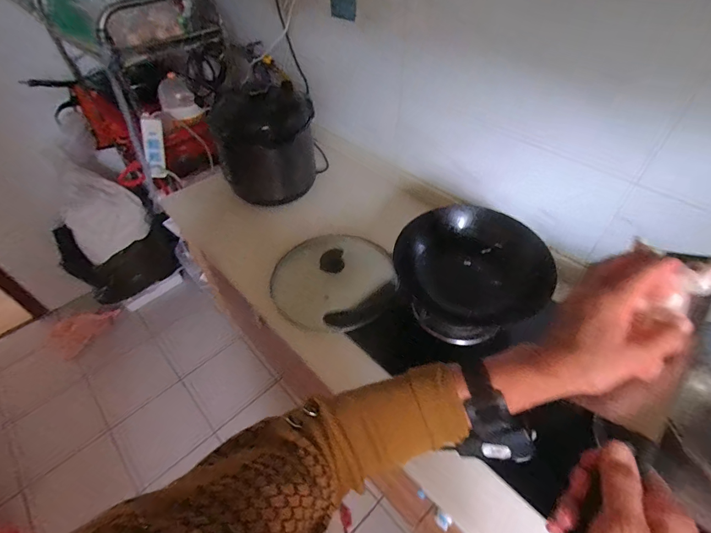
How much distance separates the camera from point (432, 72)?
98.7cm

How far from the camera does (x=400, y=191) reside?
1.151 meters

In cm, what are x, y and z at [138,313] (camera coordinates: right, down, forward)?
(-114.0, 24.4, 186.7)

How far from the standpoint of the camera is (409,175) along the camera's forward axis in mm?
1131

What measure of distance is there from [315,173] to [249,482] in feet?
3.265

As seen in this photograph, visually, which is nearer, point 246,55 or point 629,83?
point 629,83

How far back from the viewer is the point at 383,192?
116.1 centimetres

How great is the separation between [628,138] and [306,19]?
94.6 cm

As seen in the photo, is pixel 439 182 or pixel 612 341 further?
pixel 439 182

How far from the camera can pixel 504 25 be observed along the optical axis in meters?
0.884

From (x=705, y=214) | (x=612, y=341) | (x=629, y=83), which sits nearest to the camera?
(x=612, y=341)

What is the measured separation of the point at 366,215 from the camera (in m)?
1.187

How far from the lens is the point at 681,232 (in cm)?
102.4

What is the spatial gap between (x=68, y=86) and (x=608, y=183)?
6.446ft

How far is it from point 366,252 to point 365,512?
36.63 inches

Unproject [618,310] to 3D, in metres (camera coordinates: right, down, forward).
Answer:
(0.225, 0.037, 0.304)

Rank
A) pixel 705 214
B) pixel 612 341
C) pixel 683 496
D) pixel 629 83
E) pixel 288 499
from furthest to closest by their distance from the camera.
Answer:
pixel 705 214 > pixel 629 83 > pixel 683 496 > pixel 612 341 > pixel 288 499

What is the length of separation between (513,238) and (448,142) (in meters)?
0.415

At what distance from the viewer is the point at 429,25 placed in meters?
0.905

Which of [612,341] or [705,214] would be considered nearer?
[612,341]

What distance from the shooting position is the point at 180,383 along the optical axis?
1591 millimetres

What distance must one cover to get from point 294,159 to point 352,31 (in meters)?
0.385

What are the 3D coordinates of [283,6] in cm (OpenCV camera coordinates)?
(-22.0, -78.9, 108.0)
